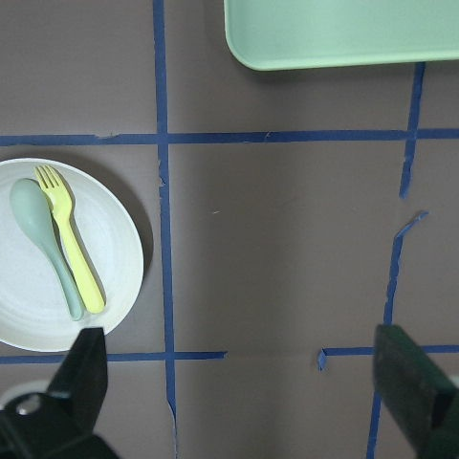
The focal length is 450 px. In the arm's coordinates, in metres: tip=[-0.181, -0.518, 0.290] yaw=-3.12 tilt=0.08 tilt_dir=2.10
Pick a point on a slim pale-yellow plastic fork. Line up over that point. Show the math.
Slim pale-yellow plastic fork: pixel (51, 184)
Going straight down, the gripper lands at: (212, 186)
Error right in the image ~ -0.154 m
Error up in the image ~ 0.008 m
Image right, in the arm's axes = (cos(yaw), sin(yaw)) = (cos(-3.12), sin(-3.12)) = (-1.000, -0.022)
Image up, in the arm's axes = (-sin(yaw), cos(yaw)) = (0.022, -1.000)
Move = error right * image right + error up * image up = -0.154 * (-1.000, -0.022) + 0.008 * (0.022, -1.000) = (0.154, -0.005) m
New position = tip + move = (-0.181, -0.518) + (0.154, -0.005) = (-0.027, -0.523) m
Distance to move = sqrt(0.154**2 + (-0.005)**2) = 0.154 m
Lined up to begin with (within 0.02 m)? 0.154 >= 0.02, so no
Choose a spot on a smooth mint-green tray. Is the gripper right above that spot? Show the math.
Smooth mint-green tray: pixel (272, 33)
Going straight down, the gripper lands at: (212, 186)
Error right in the image ~ 0.055 m
Error up in the image ~ 0.138 m
Image right, in the arm's axes = (cos(yaw), sin(yaw)) = (cos(-3.12), sin(-3.12)) = (-1.000, -0.022)
Image up, in the arm's axes = (-sin(yaw), cos(yaw)) = (0.022, -1.000)
Move = error right * image right + error up * image up = 0.055 * (-1.000, -0.022) + 0.138 * (0.022, -1.000) = (-0.052, -0.139) m
New position = tip + move = (-0.181, -0.518) + (-0.052, -0.139) = (-0.233, -0.657) m
Distance to move = sqrt((-0.052)**2 + (-0.139)**2) = 0.148 m
Lined up (within 0.02 m)? 0.148 >= 0.02, so no
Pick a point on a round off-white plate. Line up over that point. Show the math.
Round off-white plate: pixel (0, 281)
Going straight down, the gripper lands at: (212, 186)
Error right in the image ~ -0.219 m
Error up in the image ~ -0.092 m
Image right, in the arm's axes = (cos(yaw), sin(yaw)) = (cos(-3.12), sin(-3.12)) = (-1.000, -0.022)
Image up, in the arm's axes = (-sin(yaw), cos(yaw)) = (0.022, -1.000)
Move = error right * image right + error up * image up = -0.219 * (-1.000, -0.022) + (-0.092) * (0.022, -1.000) = (0.217, 0.097) m
New position = tip + move = (-0.181, -0.518) + (0.217, 0.097) = (0.036, -0.421) m
Distance to move = sqrt(0.217**2 + 0.097**2) = 0.238 m
Lined up to begin with (within 0.02 m)? 0.238 >= 0.02, so no
